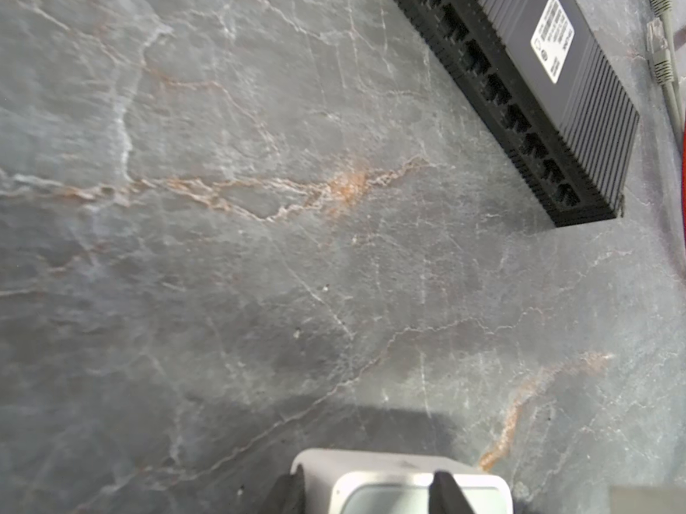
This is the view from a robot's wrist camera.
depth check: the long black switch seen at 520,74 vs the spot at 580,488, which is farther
The spot at 580,488 is farther.
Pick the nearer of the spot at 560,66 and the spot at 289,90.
the spot at 289,90
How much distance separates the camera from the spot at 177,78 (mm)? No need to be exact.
Maybe 104 mm.
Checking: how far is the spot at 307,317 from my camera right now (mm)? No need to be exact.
I'd estimate 115 mm.
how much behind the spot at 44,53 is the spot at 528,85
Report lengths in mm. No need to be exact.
58 mm behind.
